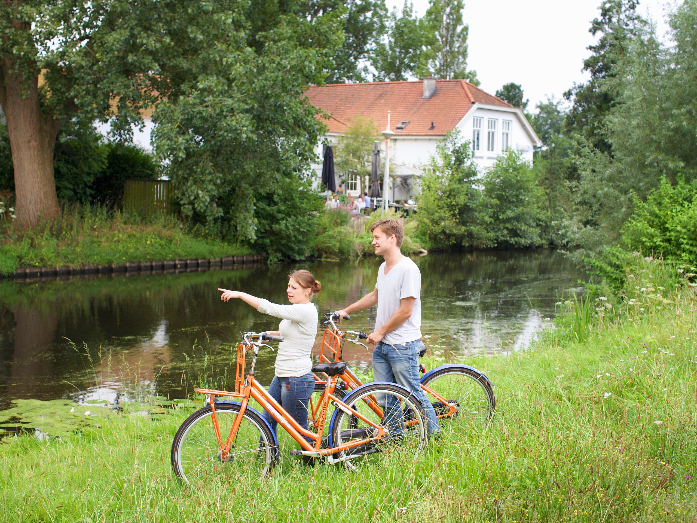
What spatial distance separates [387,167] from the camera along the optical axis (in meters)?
27.6

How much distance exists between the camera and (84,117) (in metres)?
19.0

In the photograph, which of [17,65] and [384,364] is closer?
[384,364]

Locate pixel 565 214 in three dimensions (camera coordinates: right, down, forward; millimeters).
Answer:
(5802, -1253, 17969)

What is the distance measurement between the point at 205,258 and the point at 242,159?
12.3ft

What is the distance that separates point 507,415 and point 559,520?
1.52 meters

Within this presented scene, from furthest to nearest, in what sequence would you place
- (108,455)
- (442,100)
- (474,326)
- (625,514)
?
(442,100) > (474,326) > (108,455) > (625,514)

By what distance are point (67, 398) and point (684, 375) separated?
645cm

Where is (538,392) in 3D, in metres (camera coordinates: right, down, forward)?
(1.62, 1.11, 5.73)

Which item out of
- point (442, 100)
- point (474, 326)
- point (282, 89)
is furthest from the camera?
point (442, 100)

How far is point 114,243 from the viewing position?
19891 millimetres

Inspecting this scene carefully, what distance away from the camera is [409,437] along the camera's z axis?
4.62m

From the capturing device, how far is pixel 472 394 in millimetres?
5215

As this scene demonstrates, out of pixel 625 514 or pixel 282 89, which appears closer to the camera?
pixel 625 514

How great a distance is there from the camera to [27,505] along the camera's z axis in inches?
152

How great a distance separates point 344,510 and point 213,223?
19.8 metres

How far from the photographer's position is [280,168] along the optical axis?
19719mm

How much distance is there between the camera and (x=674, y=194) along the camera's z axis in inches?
483

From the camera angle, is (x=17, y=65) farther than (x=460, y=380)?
Yes

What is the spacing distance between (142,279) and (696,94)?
46.7ft

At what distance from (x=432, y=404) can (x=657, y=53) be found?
13181 millimetres

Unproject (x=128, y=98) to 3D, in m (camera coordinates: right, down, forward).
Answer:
(-5.97, -4.41, 18.27)

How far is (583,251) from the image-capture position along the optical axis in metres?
16.8
